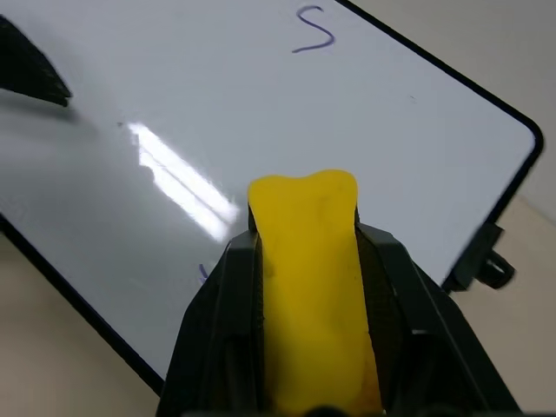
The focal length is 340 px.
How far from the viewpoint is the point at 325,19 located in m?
0.172

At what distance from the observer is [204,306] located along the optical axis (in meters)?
0.069

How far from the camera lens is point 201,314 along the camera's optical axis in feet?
0.222

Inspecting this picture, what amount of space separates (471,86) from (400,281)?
0.135 meters

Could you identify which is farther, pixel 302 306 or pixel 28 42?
pixel 28 42

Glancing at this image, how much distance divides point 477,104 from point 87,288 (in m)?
0.176

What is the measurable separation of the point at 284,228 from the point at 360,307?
30 mm

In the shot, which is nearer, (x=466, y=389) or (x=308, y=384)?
(x=466, y=389)

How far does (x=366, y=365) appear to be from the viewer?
0.262ft

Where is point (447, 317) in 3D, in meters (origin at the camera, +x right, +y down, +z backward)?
(0.033, 0.021, -0.065)

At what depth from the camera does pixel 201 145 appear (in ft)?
0.448

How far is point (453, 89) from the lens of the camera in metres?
0.160

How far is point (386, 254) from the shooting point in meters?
0.079

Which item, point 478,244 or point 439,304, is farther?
point 478,244

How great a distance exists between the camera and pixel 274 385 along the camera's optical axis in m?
0.078

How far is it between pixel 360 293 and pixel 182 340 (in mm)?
46

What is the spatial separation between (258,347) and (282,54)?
0.455ft

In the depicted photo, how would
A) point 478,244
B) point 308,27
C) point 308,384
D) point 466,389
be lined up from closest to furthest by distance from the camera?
point 466,389
point 308,384
point 478,244
point 308,27

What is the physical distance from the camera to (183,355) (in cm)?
6.1

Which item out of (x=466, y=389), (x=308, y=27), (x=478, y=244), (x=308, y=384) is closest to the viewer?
(x=466, y=389)

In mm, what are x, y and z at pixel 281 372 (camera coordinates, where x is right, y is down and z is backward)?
(2, 38, -79)

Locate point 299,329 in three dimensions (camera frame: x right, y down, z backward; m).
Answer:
(0.006, 0.030, -0.084)
